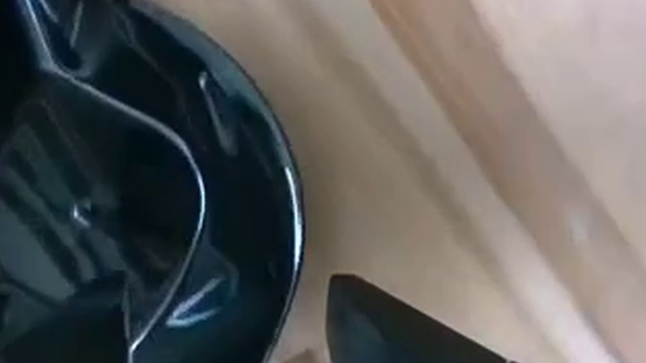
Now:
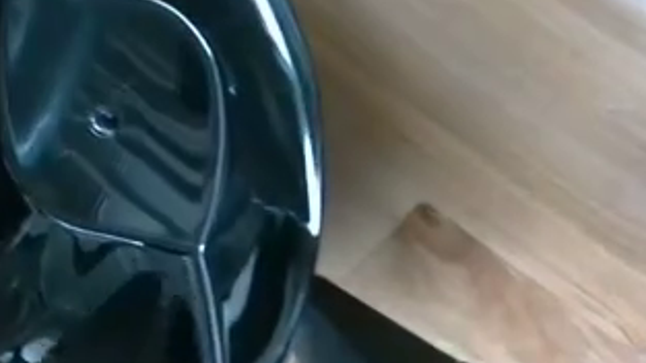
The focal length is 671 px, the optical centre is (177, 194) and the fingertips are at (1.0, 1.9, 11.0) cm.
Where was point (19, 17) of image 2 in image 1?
[47, 101]
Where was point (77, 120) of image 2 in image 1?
[60, 203]
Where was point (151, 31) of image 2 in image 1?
[157, 157]
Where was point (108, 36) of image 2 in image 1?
[118, 146]
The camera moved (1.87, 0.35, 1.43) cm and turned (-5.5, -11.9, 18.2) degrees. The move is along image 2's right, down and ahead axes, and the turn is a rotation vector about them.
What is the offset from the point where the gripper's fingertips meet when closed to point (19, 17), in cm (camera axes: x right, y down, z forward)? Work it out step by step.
In image 1: (47, 101)
Lens distortion: small
Without the rotation = (47, 101) rotated by (5.5, 11.9, -18.2) degrees = (152, 61)
Shift in x = 152 - 19 = 133 px
Pixels from centre = 152 - 177 = -25 px
Depth = (focal length · move right - pixels from centre · move ahead) / shift = (671 · 1.87 - (-25) · 1.43) / 133 = (1254.77 - (-35.75)) / 133 = 1290.52 / 133 = 9.7 cm
Right of the camera = (x - centre x) · depth / focal length = (19 - 177) · 9.7 / 671 = -2.3 cm
Down from the camera = (y - centre y) · depth / focal length = (17 - 194) · 9.7 / 671 = -2.6 cm
From the fingertips = (right, down, depth) - fingertips = (-2.3, -2.6, 9.7) - (1.0, 1.9, 11.0) = (-3.3, -4.5, -1.3) cm
Between the fingers? no
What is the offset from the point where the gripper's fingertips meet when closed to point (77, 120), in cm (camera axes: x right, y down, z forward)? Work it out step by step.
In image 1: (60, 203)
Lens distortion: small
Without the rotation = (60, 203) rotated by (5.5, 11.9, -18.2) degrees = (197, 153)
Shift in x = 197 - 77 = 120 px
Pixels from centre = 197 - 177 = 20 px
Depth = (focal length · move right - pixels from centre · move ahead) / shift = (671 · 1.87 - 20 · 1.43) / 120 = (1254.77 - 28.6) / 120 = 1226.17 / 120 = 10.2 cm
Right of the camera = (x - centre x) · depth / focal length = (77 - 177) · 10.2 / 671 = -1.5 cm
Down from the camera = (y - centre y) · depth / focal length = (120 - 194) · 10.2 / 671 = -1.1 cm
From the fingertips = (right, down, depth) - fingertips = (-1.5, -1.1, 10.2) - (1.0, 1.9, 11.0) = (-2.5, -3.0, -0.8) cm
Between the fingers? no
